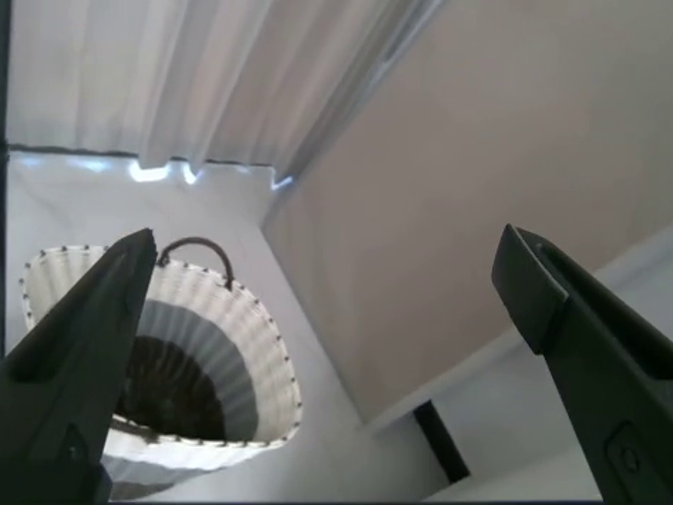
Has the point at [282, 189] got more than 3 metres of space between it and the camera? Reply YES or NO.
NO
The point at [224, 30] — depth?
126.8 centimetres, roughly.
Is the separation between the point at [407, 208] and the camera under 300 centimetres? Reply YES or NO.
YES
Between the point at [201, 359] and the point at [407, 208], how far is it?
Roughly 67.4 centimetres in a straight line.
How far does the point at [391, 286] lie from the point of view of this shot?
Maybe 132.3 centimetres.
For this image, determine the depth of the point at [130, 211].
About 141.1 centimetres.
